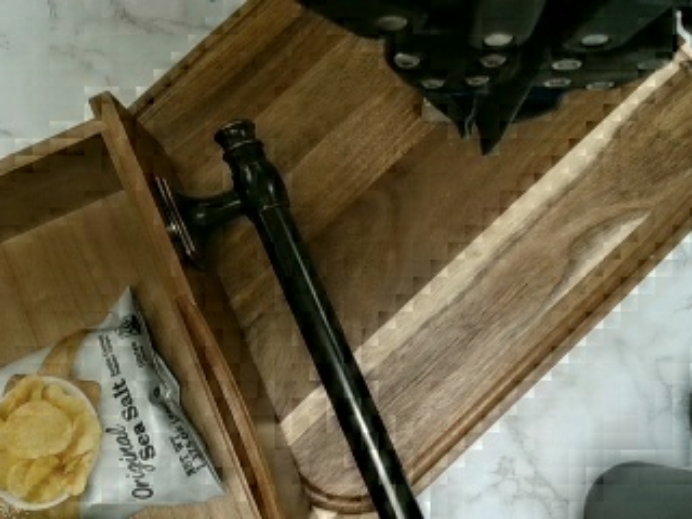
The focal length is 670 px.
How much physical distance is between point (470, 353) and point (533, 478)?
89mm

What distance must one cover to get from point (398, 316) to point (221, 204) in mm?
137

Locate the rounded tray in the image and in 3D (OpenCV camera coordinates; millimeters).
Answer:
(526, 269), at (117, 6, 434)

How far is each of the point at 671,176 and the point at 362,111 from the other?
209 mm

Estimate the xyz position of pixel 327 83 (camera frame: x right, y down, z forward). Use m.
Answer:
(-0.013, -0.121, 0.456)

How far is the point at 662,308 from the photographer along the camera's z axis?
43.9 centimetres

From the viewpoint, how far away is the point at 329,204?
17.56 inches

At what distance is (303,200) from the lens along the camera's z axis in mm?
447

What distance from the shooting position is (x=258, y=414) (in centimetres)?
37.0

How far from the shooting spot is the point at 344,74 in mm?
456

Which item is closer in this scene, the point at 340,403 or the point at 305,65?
the point at 340,403

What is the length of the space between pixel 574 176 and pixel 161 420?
30.1 centimetres

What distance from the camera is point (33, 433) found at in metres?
0.375

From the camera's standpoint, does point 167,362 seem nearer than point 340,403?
No

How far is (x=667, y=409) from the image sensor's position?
0.433 m

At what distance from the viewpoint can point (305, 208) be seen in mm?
446

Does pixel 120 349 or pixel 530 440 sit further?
pixel 530 440

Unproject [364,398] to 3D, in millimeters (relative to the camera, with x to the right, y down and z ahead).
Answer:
(10, 75, 358)
